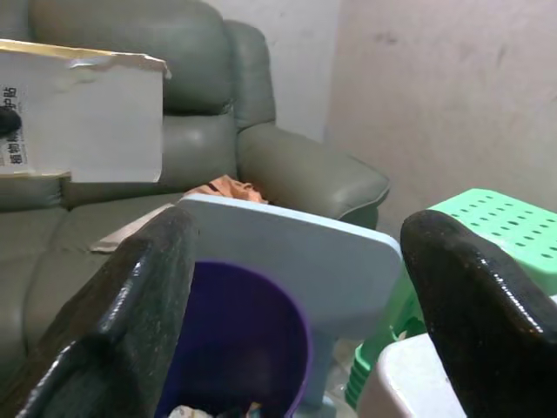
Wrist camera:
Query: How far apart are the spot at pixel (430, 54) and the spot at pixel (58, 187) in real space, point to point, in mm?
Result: 1137 millimeters
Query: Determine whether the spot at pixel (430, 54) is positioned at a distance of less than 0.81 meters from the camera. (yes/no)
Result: No
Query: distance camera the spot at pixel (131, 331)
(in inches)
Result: 2.3 inches
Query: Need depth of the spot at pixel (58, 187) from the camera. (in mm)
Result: 976 millimeters
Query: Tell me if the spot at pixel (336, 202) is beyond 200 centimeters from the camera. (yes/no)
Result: No
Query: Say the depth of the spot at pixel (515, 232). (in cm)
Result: 65.1 centimeters
